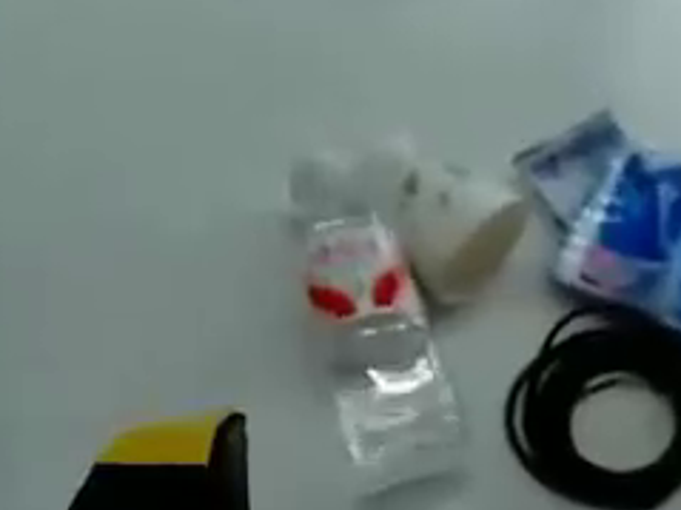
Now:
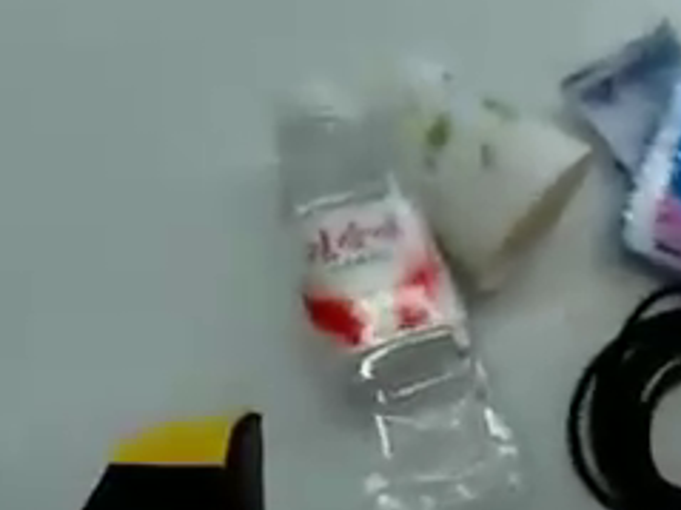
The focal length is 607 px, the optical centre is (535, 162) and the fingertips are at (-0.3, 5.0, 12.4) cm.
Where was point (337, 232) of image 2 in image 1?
[333, 246]
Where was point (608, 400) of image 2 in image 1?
[538, 398]
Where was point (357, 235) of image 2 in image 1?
[347, 249]
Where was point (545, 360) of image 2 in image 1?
[489, 362]
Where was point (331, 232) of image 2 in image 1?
[329, 246]
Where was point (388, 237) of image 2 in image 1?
[371, 253]
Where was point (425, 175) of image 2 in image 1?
[400, 214]
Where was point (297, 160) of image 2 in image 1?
[301, 203]
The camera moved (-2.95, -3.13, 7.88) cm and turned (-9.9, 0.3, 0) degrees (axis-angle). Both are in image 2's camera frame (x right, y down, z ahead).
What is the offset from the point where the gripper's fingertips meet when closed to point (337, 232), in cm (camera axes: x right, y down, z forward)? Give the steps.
In image 1: (333, 246)
Lens distortion: small
With the camera's turn undone = (333, 246) rotated by (9.9, -0.3, 0) degrees = (331, 141)
Shift in y = 141 - 232 = -91 px
Pixels from centre = 141 - 162 = -21 px
Depth = (focal length × move down - pixels from centre × move ahead) / shift = (607 × (-3.13) - (-21) × 7.88) / (-91) = (-1899.91 - (-165.48)) / (-91) = -1734.43 / (-91) = 19.1 cm
Right of the camera ≈ -6.5 cm
Down from the camera ≈ 2.3 cm
From the fingertips = (right, down, depth) - fingertips = (-6.5, 2.3, 19.1) - (-0.3, 5.0, 12.4) = (-6.2, -2.7, 6.7) cm
Is that point where the fingertips would close? no
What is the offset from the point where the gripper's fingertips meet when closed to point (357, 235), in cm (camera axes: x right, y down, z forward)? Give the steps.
In image 1: (347, 249)
Lens distortion: small
With the camera's turn undone = (347, 249) rotated by (9.9, -0.3, 0) degrees = (345, 144)
Shift in y = 144 - 235 = -91 px
Pixels from centre = 144 - 162 = -18 px
Depth = (focal length × move down - pixels from centre × move ahead) / shift = (607 × (-3.13) - (-18) × 7.88) / (-91) = (-1899.91 - (-141.84)) / (-91) = -1758.07 / (-91) = 19.3 cm
Right of the camera ≈ -5.9 cm
Down from the camera ≈ 2.4 cm
From the fingertips = (right, down, depth) - fingertips = (-5.9, 2.4, 19.3) - (-0.3, 5.0, 12.4) = (-5.6, -2.6, 6.9) cm
Is that point where the fingertips would close? no
